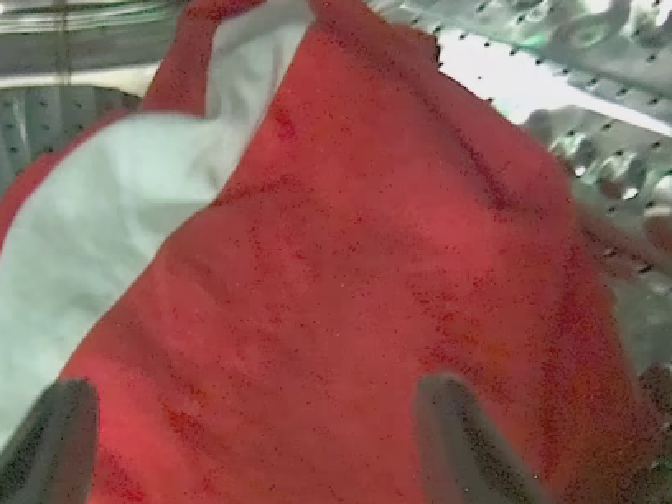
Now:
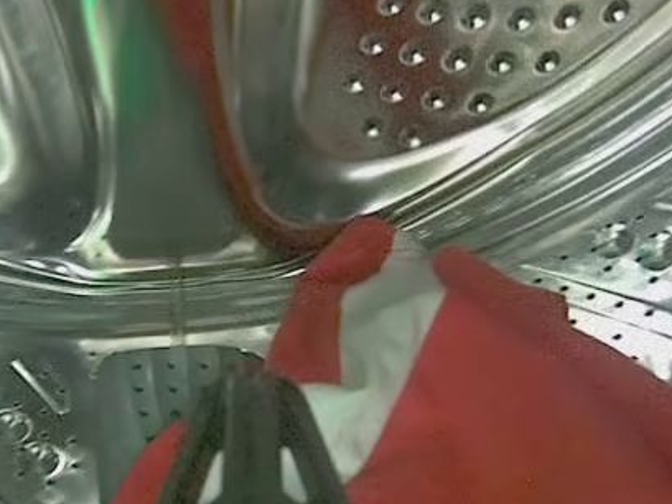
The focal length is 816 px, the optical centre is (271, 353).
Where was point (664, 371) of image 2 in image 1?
[514, 112]
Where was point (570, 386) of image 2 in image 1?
[413, 113]
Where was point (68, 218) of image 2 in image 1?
out of view
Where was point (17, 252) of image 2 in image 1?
out of view
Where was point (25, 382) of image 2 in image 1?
out of view
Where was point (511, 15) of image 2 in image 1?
out of view
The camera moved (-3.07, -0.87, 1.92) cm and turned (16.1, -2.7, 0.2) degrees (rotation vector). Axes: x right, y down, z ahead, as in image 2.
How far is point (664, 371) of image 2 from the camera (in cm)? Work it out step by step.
Match in image 1: (514, 112)
Lens distortion: small
Corrected for the turn = (514, 112) rotated by (-16.1, 2.7, -0.2) degrees = (545, 345)
Shift in x = 545 - 664 = -119 px
Pixels from centre = 545 - 271 = 274 px
Depth = (focal length × move right - pixels from centre × move ahead) / shift = (816 × (-3.07) - 274 × 1.92) / (-119) = (-2505.12 - 526.08) / (-119) = -3031.2 / (-119) = 25.5 cm
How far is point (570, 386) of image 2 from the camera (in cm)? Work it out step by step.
Match in image 1: (413, 113)
Lens distortion: small
Corrected for the turn = (413, 113) rotated by (-16.1, 2.7, -0.2) degrees = (446, 347)
Shift in x = 446 - 570 = -124 px
Pixels from centre = 446 - 271 = 175 px
Depth = (focal length × move right - pixels from centre × move ahead) / shift = (816 × (-3.07) - 175 × 1.92) / (-124) = (-2505.12 - 336) / (-124) = -2841.12 / (-124) = 22.9 cm
